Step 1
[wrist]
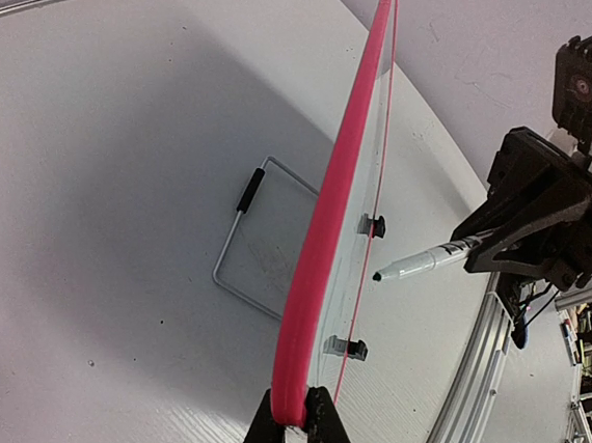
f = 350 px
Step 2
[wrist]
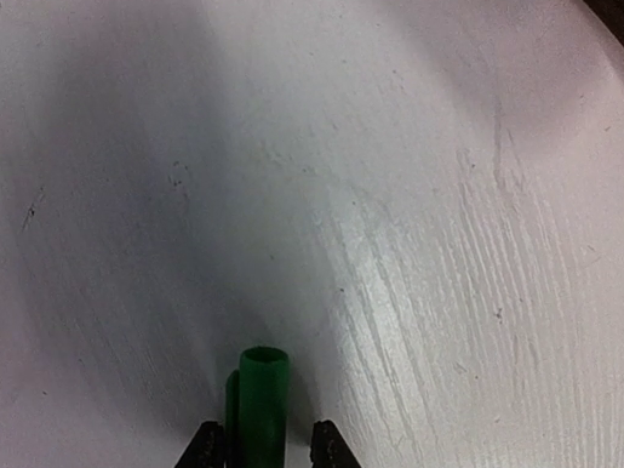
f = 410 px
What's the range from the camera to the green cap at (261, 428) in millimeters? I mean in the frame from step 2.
87
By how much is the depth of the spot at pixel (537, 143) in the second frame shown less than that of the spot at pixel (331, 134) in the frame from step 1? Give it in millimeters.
376
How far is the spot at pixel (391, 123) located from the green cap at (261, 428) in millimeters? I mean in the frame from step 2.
76
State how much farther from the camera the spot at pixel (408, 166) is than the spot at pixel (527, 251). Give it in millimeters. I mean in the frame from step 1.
379
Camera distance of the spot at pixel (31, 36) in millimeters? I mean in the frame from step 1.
273
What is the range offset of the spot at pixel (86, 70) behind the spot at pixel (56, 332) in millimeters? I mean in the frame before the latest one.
88
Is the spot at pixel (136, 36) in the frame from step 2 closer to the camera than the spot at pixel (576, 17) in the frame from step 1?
yes
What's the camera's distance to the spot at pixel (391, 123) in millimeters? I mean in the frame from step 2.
92
